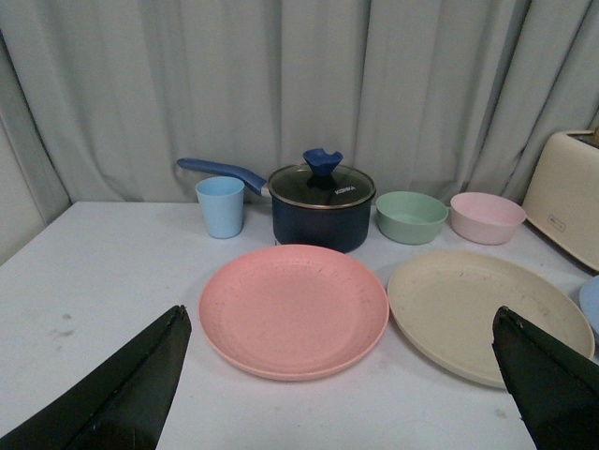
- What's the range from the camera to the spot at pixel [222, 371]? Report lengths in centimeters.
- 39.6 centimeters
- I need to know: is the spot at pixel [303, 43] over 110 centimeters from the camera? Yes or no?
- no
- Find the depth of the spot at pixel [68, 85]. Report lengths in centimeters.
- 57.0 centimeters
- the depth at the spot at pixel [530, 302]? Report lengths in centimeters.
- 47.6 centimeters
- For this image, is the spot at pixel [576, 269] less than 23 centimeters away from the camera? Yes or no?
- no
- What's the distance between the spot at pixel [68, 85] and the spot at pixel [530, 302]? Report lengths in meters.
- 0.730 meters
